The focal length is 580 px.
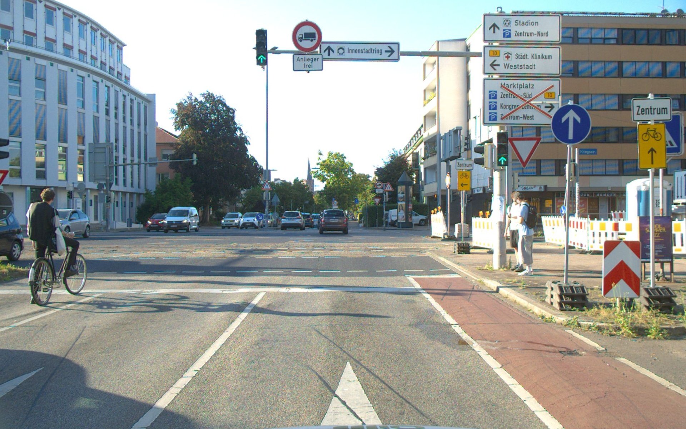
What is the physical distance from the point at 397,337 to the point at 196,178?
238ft

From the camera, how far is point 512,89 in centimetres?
1416

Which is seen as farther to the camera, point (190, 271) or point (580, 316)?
point (190, 271)

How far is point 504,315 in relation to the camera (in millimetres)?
8400

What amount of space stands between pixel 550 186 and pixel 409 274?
1644 inches

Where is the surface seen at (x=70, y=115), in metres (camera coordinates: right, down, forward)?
(-27.93, -9.17, 57.98)

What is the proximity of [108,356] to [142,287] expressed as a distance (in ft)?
18.0

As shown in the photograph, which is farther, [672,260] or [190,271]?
[672,260]

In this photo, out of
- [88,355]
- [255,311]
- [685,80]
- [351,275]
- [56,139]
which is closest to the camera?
[88,355]

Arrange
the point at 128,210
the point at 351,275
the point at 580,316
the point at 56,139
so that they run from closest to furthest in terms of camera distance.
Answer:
the point at 580,316 < the point at 351,275 < the point at 56,139 < the point at 128,210

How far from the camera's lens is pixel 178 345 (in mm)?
6577

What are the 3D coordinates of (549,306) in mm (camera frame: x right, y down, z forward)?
(3025, 1363, 8672)

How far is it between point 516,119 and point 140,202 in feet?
232

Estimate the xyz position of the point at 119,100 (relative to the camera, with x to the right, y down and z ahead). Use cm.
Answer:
(-2679, -1222, 6736)

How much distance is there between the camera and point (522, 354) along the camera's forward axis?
20.1 ft

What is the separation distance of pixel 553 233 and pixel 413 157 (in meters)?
56.6

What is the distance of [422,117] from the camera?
65454 millimetres

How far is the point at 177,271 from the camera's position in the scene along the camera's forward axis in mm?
14135

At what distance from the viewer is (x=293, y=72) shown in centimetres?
1403

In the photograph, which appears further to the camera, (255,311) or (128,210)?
(128,210)

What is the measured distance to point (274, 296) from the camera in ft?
33.4

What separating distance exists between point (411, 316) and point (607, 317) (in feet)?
8.66

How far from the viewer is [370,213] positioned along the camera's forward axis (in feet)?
217
